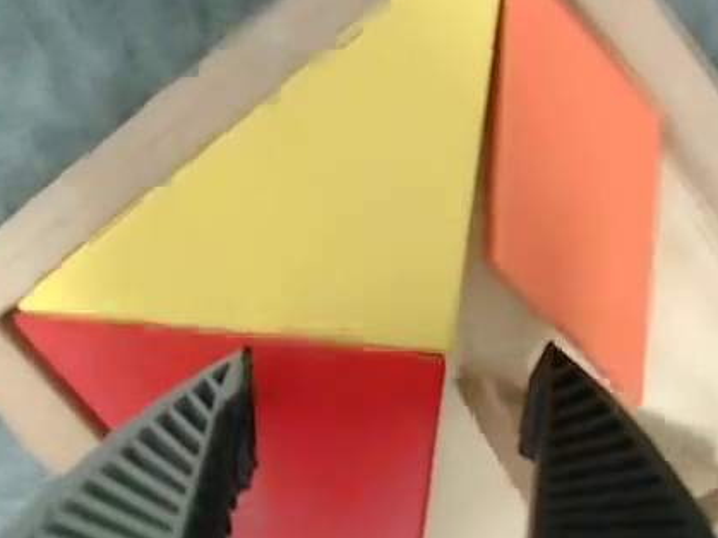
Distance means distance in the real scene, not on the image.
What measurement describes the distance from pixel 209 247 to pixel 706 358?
88 mm

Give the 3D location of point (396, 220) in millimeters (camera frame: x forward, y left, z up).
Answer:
(122, -6, 8)

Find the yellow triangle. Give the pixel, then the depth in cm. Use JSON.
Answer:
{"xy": [300, 211], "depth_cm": 12.0}

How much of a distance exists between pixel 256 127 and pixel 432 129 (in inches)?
1.07

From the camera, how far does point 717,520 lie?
13.6 cm

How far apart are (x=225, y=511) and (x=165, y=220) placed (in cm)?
4.5

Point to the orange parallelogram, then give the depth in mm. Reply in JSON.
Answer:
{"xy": [569, 184], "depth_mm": 123}

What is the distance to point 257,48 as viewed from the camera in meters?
0.116

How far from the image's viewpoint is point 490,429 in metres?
0.136

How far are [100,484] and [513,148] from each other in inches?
3.01

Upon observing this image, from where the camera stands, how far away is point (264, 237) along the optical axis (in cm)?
12.1

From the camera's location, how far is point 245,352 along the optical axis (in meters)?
0.121

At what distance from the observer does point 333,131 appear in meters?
0.119

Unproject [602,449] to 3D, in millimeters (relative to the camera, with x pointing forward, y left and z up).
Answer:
(101, -31, -23)

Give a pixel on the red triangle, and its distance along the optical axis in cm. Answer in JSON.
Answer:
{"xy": [336, 494], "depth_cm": 12.8}

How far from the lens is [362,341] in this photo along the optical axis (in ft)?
0.407

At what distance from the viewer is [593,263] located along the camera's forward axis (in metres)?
0.125
